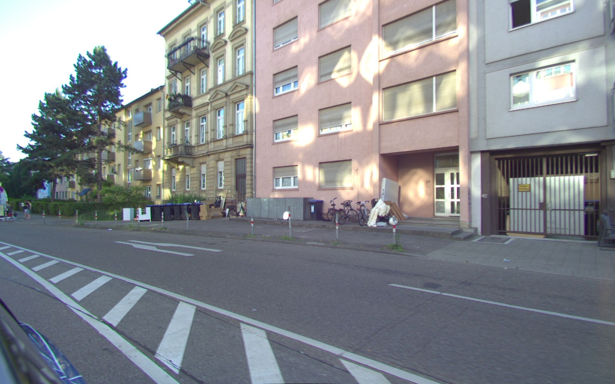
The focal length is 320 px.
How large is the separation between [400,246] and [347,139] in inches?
320

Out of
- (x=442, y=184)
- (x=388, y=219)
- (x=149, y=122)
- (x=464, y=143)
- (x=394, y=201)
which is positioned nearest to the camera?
(x=464, y=143)

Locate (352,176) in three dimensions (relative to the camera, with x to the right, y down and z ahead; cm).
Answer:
(250, -71, 1600)

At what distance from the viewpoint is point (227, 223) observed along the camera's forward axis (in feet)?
63.7

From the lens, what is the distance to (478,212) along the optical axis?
480 inches

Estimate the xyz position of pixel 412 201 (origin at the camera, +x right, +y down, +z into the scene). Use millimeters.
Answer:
(5327, 496, 15460)

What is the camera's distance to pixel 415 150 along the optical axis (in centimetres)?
1356

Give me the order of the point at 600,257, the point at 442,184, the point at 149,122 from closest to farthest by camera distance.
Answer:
the point at 600,257 < the point at 442,184 < the point at 149,122

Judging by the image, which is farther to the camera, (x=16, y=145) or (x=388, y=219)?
(x=16, y=145)

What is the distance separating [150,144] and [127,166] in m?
7.87

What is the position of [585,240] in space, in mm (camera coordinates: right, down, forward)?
(9497, 1603, 10731)

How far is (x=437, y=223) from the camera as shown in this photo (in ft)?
42.1

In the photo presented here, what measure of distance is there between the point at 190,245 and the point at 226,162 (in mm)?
12597

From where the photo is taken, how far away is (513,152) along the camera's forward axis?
463 inches

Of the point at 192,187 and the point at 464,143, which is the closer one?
the point at 464,143

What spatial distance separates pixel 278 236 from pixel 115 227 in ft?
36.3

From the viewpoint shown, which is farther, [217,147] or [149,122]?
[149,122]

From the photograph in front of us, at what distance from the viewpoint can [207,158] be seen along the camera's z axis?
25.1m

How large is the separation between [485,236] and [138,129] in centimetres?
3435

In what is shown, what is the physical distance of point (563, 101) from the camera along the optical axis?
409 inches

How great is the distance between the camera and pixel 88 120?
28.5 m

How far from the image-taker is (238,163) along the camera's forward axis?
22.7 meters

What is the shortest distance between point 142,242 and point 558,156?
16049 millimetres
